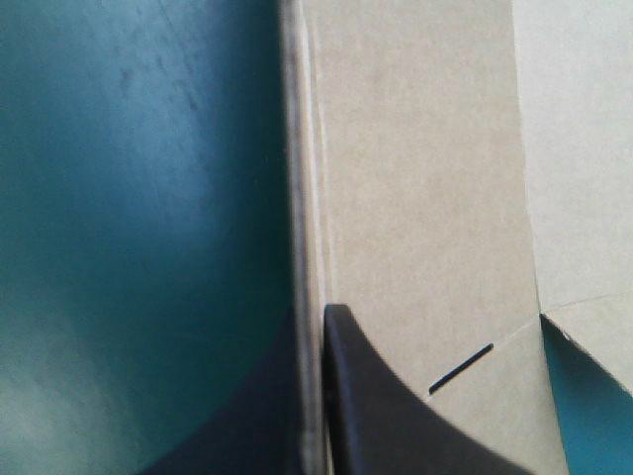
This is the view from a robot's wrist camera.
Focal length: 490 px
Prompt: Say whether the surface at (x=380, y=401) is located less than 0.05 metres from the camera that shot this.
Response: no

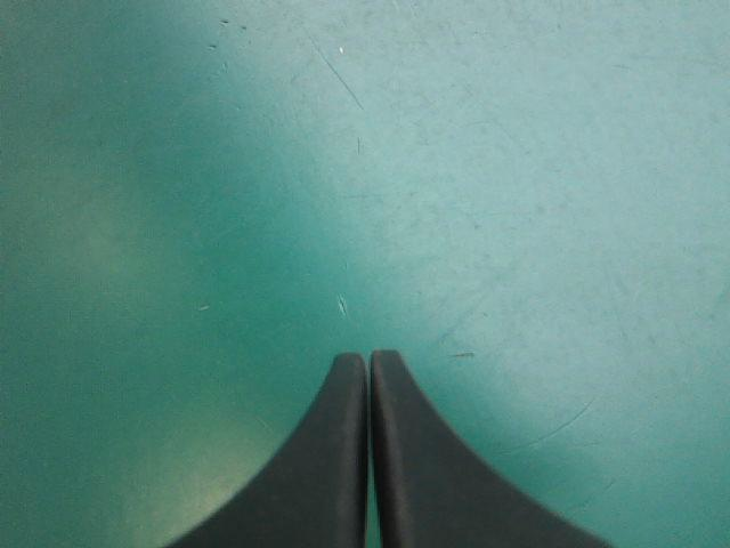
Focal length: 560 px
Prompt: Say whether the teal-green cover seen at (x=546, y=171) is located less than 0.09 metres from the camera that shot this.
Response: no

